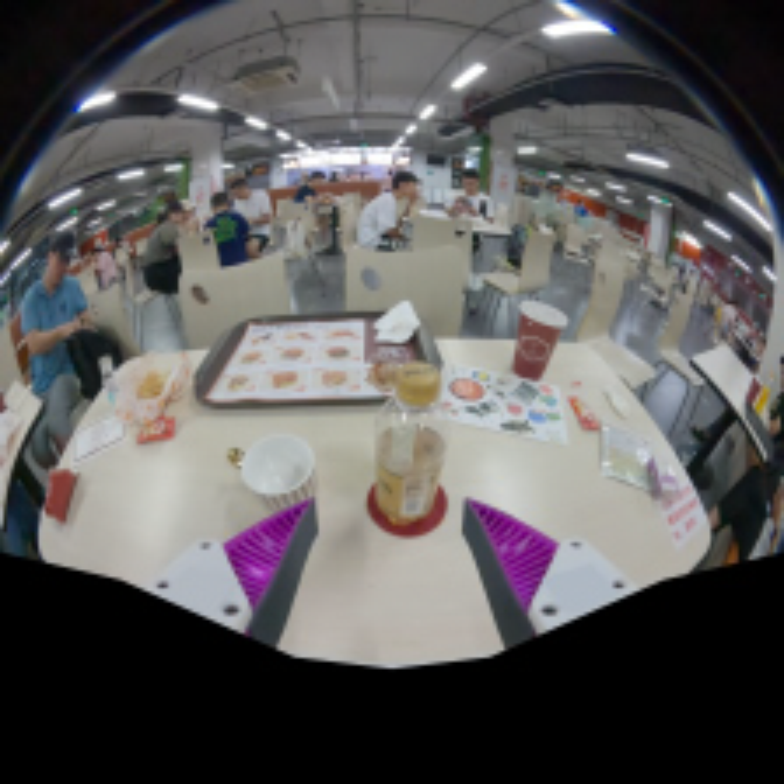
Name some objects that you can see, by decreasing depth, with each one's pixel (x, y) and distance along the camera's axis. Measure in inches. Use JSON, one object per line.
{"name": "beige chair", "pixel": [575, 243], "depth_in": 140.7}
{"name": "beige chair", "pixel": [537, 260], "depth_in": 65.4}
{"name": "beige chair", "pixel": [197, 250], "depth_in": 63.7}
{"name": "beige chair", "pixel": [607, 288], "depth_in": 45.7}
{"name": "beige chair", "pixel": [376, 278], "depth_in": 30.2}
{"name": "beige chair", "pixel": [211, 302], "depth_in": 28.6}
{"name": "crumpled white napkin", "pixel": [400, 323], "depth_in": 23.3}
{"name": "brown serving tray", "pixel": [421, 348], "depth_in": 21.1}
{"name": "colorful printed paper sheet", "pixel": [316, 358], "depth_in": 20.8}
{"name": "colorful printed paper sheet", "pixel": [491, 400], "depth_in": 18.4}
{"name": "red sauce packet", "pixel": [579, 407], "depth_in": 17.9}
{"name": "red paper cup", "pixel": [540, 327], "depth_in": 17.6}
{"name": "food wrapper", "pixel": [148, 383], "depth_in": 16.1}
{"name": "red sauce packet", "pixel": [162, 428], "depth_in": 14.8}
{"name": "clear plastic packet", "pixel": [624, 456], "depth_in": 14.3}
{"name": "white paper cup", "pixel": [278, 470], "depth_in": 12.9}
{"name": "red round coaster", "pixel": [435, 516], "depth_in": 12.2}
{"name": "clear plastic bottle", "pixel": [411, 428], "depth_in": 8.4}

